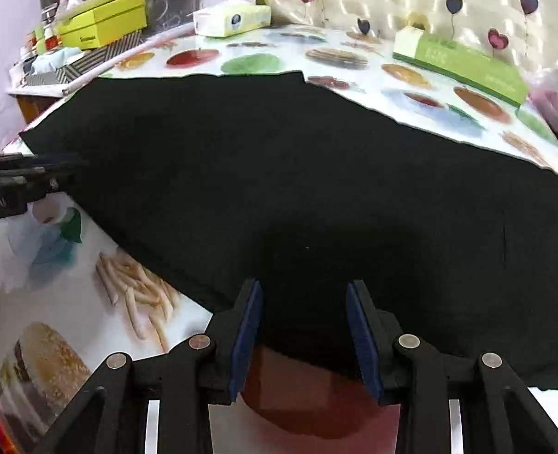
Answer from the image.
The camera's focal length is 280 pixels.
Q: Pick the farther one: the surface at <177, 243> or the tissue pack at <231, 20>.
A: the tissue pack at <231, 20>
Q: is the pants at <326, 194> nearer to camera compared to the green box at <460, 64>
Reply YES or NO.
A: YES
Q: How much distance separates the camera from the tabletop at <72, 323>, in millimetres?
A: 122 millimetres
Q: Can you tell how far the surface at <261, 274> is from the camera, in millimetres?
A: 140 millimetres
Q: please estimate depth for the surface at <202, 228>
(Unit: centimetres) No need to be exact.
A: 16 centimetres
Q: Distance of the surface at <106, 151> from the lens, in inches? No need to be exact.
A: 8 inches
